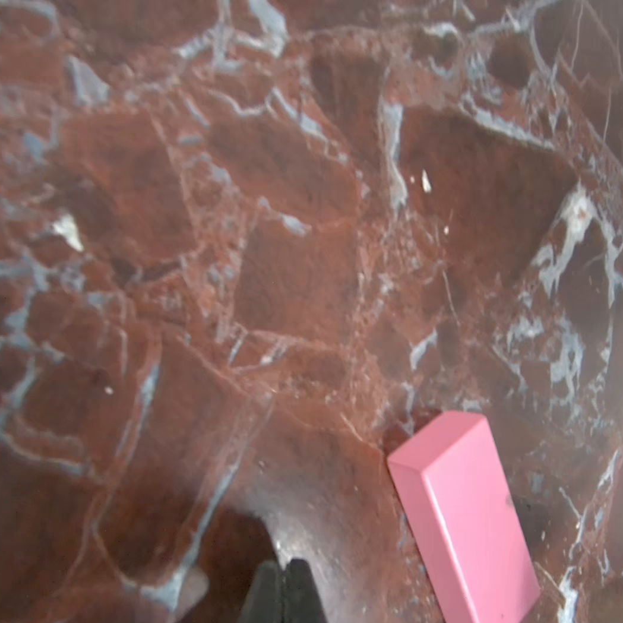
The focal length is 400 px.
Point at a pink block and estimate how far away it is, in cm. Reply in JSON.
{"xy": [447, 473], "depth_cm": 10.8}
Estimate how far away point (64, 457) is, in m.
0.080
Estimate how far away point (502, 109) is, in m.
0.145
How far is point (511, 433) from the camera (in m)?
0.144
